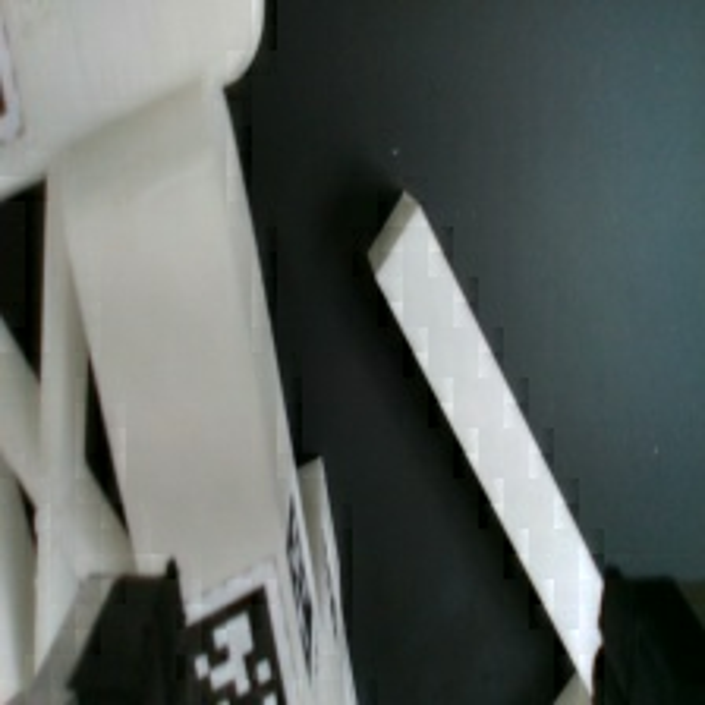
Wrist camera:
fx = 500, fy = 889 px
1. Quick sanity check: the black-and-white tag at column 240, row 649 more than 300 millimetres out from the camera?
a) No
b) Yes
a)
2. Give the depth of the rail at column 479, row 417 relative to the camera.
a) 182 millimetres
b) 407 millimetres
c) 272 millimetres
a)
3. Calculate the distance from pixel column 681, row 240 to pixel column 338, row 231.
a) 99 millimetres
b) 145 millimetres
b)
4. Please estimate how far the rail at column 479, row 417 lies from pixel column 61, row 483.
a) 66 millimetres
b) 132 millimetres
b)
